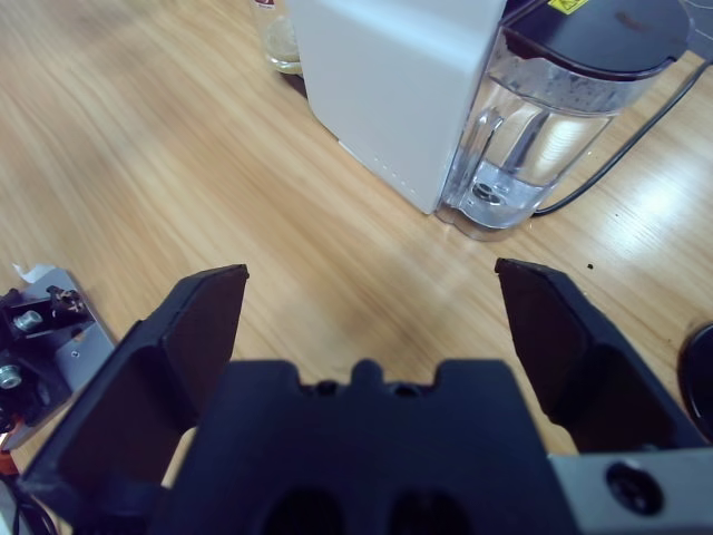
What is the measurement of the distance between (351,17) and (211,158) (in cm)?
19.8

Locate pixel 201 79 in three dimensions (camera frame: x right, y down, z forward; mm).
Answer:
(-188, -233, 376)

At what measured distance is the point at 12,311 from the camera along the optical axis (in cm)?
24.0

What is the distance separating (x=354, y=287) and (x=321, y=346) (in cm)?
5.7

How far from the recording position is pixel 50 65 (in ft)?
1.29

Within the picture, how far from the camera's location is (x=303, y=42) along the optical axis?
0.875ft

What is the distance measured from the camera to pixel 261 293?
28.2 cm

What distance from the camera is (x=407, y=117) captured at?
0.765 feet

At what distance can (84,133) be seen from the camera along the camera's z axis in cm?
35.0

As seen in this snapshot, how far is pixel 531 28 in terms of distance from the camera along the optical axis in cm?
15.1

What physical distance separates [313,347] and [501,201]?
0.604 feet

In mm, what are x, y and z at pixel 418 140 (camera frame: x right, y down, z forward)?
(38, -104, 241)

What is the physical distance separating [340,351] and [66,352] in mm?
220

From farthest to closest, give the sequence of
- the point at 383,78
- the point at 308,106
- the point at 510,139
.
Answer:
1. the point at 308,106
2. the point at 383,78
3. the point at 510,139

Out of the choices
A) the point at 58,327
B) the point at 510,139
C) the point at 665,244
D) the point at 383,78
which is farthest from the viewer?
the point at 665,244

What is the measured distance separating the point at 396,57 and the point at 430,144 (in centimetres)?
5.8

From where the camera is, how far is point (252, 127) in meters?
0.35

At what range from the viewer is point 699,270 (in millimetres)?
286

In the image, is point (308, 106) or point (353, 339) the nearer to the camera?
point (353, 339)

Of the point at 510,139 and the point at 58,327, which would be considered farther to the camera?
the point at 58,327

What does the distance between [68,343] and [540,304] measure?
33.9 cm

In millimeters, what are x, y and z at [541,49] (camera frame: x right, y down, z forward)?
(80, -106, 148)

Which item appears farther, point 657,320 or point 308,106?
point 308,106
